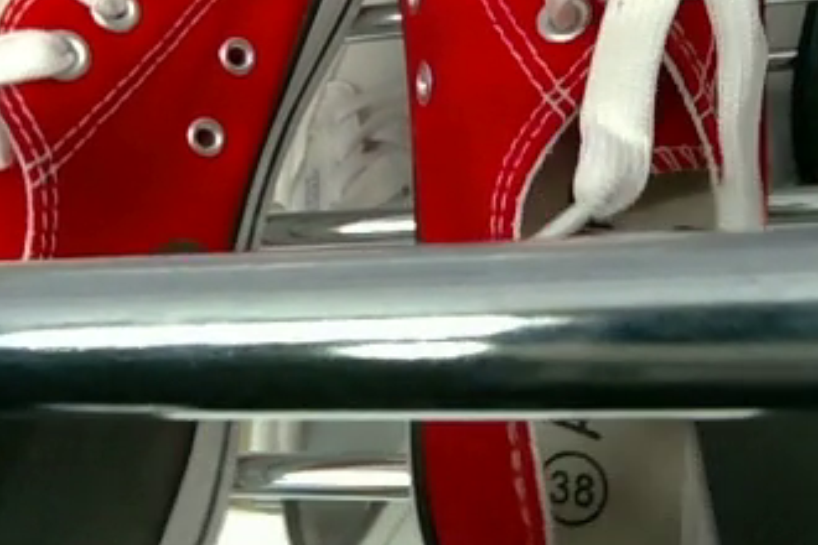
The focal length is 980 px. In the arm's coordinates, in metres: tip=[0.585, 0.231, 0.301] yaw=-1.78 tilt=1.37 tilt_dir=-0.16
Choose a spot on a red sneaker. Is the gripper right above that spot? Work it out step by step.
Red sneaker: at (137, 43)
Going straight down, the gripper lands at: (455, 280)
Error right in the picture ~ -0.064 m
Error up in the picture ~ 0.055 m
Picture right, in the arm's axes = (cos(yaw), sin(yaw)) = (cos(-1.78), sin(-1.78)) = (-0.208, -0.978)
Picture up, in the arm's axes = (-sin(yaw), cos(yaw)) = (0.978, -0.208)
Move = error right * picture right + error up * picture up = -0.064 * (-0.208, -0.978) + 0.055 * (0.978, -0.208) = (0.067, 0.051) m
Target = tip + move = (0.585, 0.231) + (0.067, 0.051) = (0.652, 0.282) m
Distance to move = sqrt(0.067**2 + 0.051**2) = 0.084 m
Lined up (within 0.02 m)? 0.084 >= 0.02, so no
